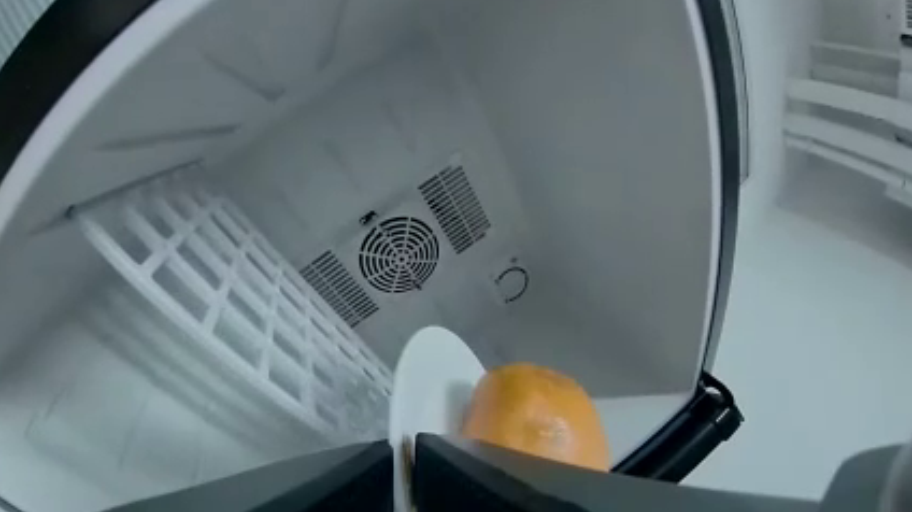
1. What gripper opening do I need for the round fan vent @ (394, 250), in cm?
7.5 cm
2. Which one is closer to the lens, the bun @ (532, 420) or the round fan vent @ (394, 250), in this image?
The bun
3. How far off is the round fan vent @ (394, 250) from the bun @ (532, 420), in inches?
8.1 in
